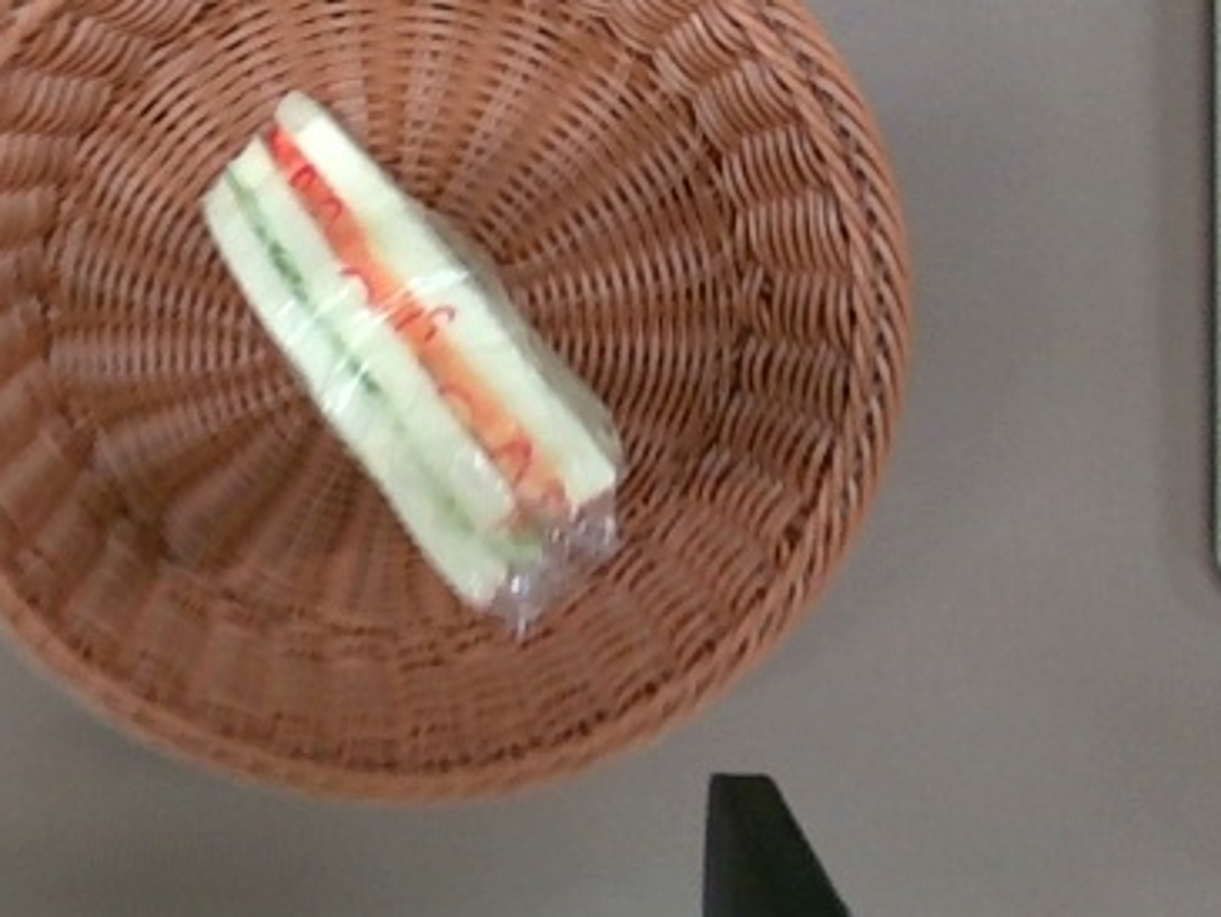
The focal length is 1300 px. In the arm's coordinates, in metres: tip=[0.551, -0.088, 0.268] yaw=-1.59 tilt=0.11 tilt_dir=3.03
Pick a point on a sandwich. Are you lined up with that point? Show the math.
Sandwich: at (409, 359)
Where the gripper would land: (383, 406)
Error right in the picture ≈ 0.007 m
Error up in the picture ≈ 0.011 m
Picture right, in the arm's axes = (cos(yaw), sin(yaw)) = (cos(-1.59), sin(-1.59)) = (-0.019, -1.000)
Picture up, in the arm's axes = (-sin(yaw), cos(yaw)) = (1.000, -0.019)
Move = error right × picture right + error up × picture up = 0.007 × (-0.019, -1.000) + 0.011 × (1.000, -0.019) = (0.011, -0.007) m
Target = tip + move = (0.551, -0.088) + (0.011, -0.007) = (0.562, -0.095) m
Distance to move = √(0.011² + (-0.007)²) = 0.013 m
Lined up (within 0.02 m)? 0.013 < 0.02, so yes
